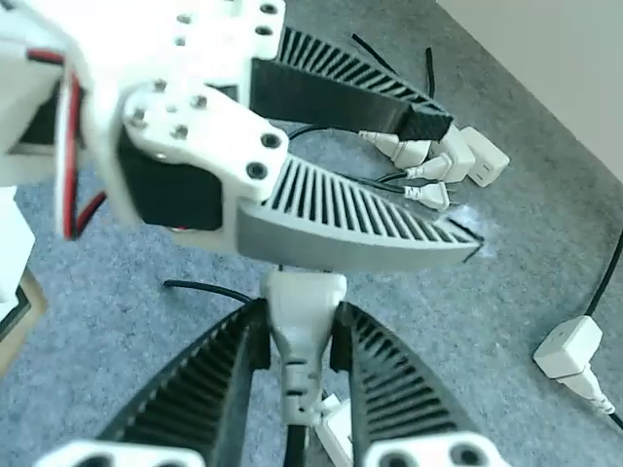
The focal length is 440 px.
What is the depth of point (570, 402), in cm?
30.8
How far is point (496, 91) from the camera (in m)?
0.483
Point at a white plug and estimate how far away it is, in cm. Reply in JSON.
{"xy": [431, 195], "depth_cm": 35.6}
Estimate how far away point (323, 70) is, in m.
0.135
